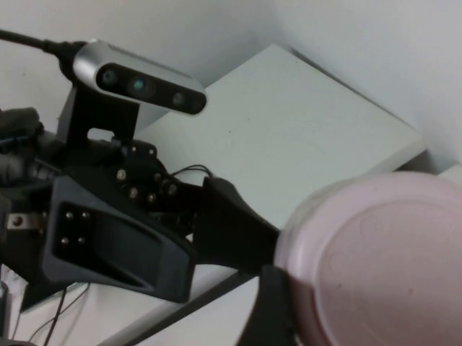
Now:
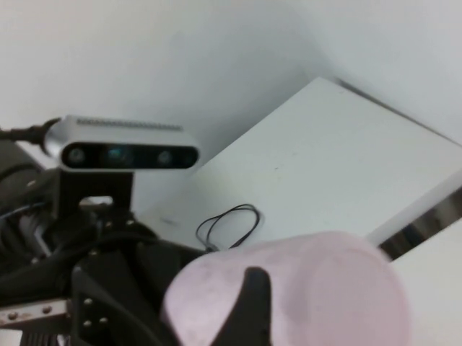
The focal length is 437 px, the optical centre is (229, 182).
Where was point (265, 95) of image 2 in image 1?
[220, 56]
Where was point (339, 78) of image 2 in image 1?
[292, 48]
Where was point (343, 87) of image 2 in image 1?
[297, 56]
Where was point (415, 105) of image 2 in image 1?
[367, 81]
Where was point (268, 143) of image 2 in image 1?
[221, 106]
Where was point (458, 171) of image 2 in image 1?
[401, 146]
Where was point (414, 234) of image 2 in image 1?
hidden
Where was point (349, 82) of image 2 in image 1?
[305, 52]
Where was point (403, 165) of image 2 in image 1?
[351, 137]
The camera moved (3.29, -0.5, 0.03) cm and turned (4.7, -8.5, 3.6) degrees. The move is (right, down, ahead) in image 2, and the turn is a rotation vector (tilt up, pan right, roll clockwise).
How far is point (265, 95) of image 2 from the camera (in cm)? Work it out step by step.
In image 1: (220, 56)
Lens distortion: small
Without the rotation = (220, 56) rotated by (-4.7, 8.5, -3.6) degrees = (278, 92)
Parallax in x = 278 - 265 = 13 px
Pixels from centre = 278 - 229 = 49 px
Depth = (focal length * move right - pixels from centre * move ahead) / parallax = (437 * 3.29 - 49 * 0.03) / 13 = (1437.73 - 1.47) / 13 = 1436.26 / 13 = 110.5 cm
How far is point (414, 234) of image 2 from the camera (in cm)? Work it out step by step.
In image 1: hidden, so can't triangulate
Depth ~ 72.1 cm
